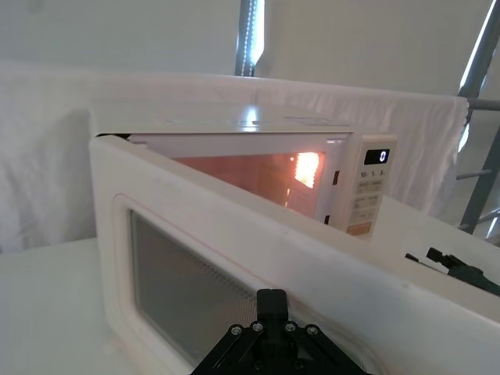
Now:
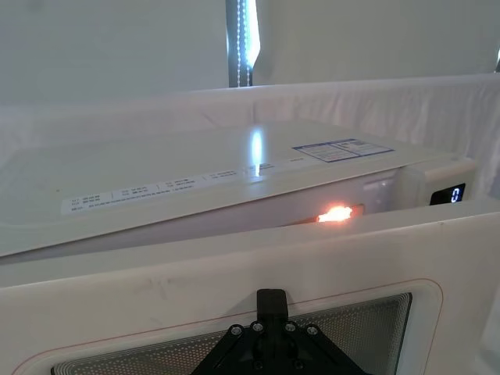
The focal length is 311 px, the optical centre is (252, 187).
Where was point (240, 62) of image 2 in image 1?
[245, 58]
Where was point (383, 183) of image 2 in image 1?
[339, 142]
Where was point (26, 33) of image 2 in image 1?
[81, 12]
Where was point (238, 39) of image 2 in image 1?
[246, 40]
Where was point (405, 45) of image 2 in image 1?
[380, 63]
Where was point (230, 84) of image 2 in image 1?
[235, 75]
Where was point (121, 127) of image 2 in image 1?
[158, 93]
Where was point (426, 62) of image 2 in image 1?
[397, 79]
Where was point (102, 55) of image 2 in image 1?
[137, 36]
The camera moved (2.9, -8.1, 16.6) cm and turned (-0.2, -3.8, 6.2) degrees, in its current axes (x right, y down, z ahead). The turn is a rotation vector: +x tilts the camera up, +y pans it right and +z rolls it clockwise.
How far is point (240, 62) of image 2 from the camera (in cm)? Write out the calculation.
Match in image 1: (245, 58)
Lens distortion: small
Corrected for the turn = (245, 58) rotated by (0.2, 3.8, -6.2) degrees = (252, 57)
Parallax in x = 252 - 240 = 12 px
Pixels from centre = 252 - 252 = 0 px
Depth = (focal length * move right - pixels from centre * move ahead) / parallax = (311 * 2.9 - 0 * 16.6) / 12 = (901.9 - 0) / 12 = 901.9 / 12 = 75.2 cm
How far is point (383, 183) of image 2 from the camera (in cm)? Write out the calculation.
Match in image 1: (339, 142)
Lens distortion: small
Corrected for the turn = (339, 142) rotated by (0.2, 3.8, -6.2) degrees = (356, 129)
Parallax in y = 129 - 183 = -54 px
Pixels from centre = 129 - 187 = -58 px
Depth = (focal length * move down - pixels from centre * move ahead) / parallax = (311 * (-8.1) - (-58) * 16.6) / (-54) = (-2519.1 - (-962.8)) / (-54) = -1556.3 / (-54) = 28.8 cm
